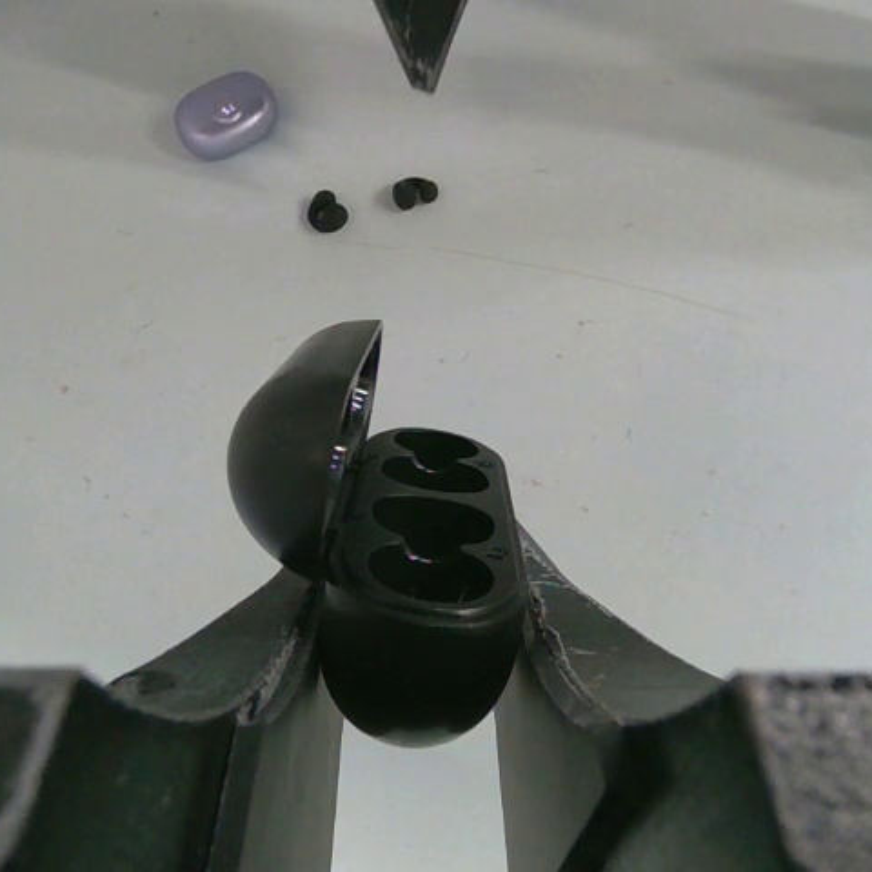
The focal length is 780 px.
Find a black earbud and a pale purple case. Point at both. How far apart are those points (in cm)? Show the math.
Black earbud: pixel (324, 213), depth ≈ 46.5 cm
Pale purple case: pixel (227, 109), depth ≈ 47.2 cm
Offset across the image ≈ 8.9 cm
Depth offset = 47.2 − 46.5 = 0.7 cm
Total distance = √(offset across the image² + depth offset²) = √(8.9² + 0.7²) = 8.9 cm
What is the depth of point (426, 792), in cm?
36.1
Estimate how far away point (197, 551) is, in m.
0.404
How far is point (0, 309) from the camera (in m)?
0.460
